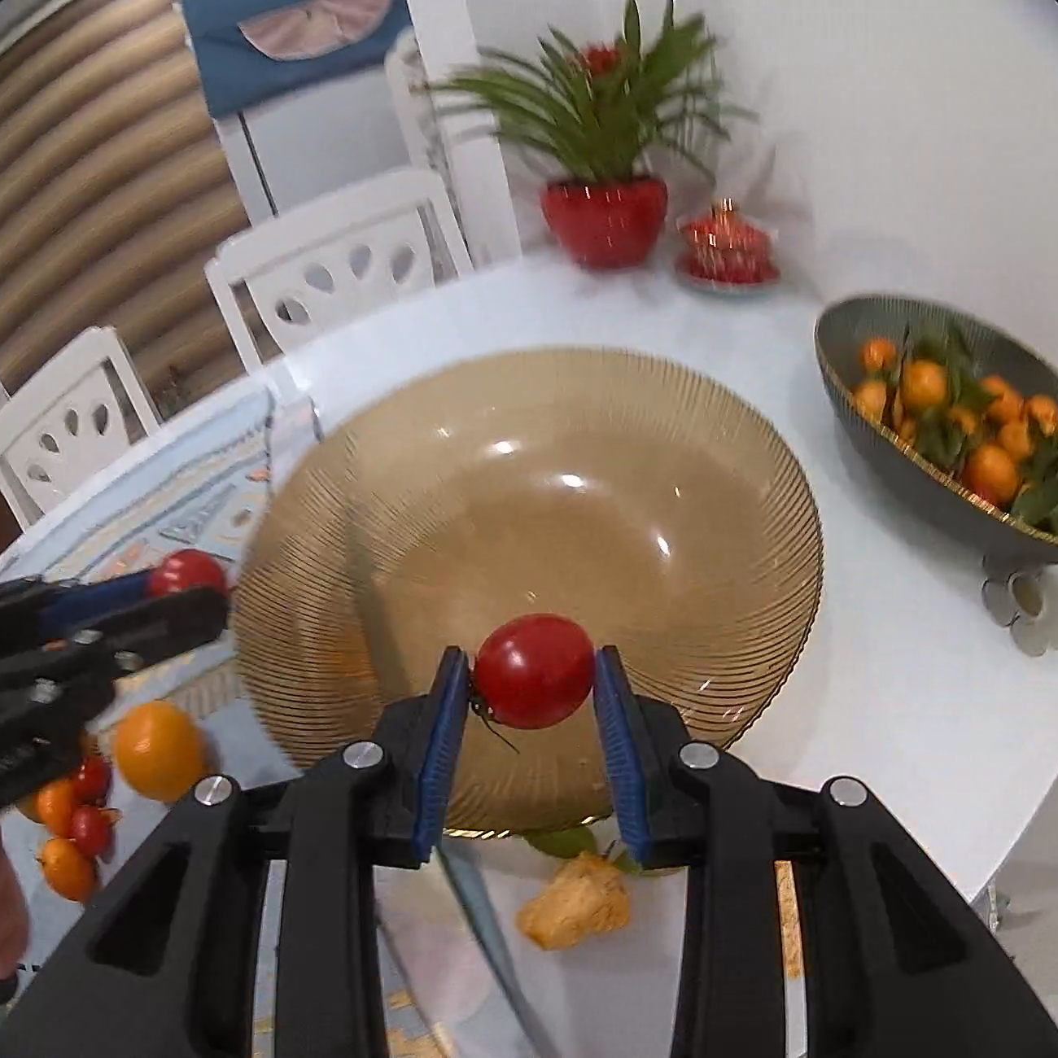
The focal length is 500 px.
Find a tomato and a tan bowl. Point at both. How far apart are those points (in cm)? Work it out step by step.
Tomato: pixel (534, 670), depth ~ 11.4 cm
Tan bowl: pixel (610, 490), depth ~ 29.0 cm
Offset in the image plane ~ 7.5 cm
Depth offset = 29.0 - 11.4 = 17.6 cm
Distance = sqrt(offset in the image plane**2 + depth offset**2) = sqrt(7.5**2 + 17.6**2) = 19.1 cm
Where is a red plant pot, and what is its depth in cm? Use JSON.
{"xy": [606, 225], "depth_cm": 48.9}
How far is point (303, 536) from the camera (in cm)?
26.3
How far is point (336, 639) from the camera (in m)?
0.25
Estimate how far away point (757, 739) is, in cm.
19.9
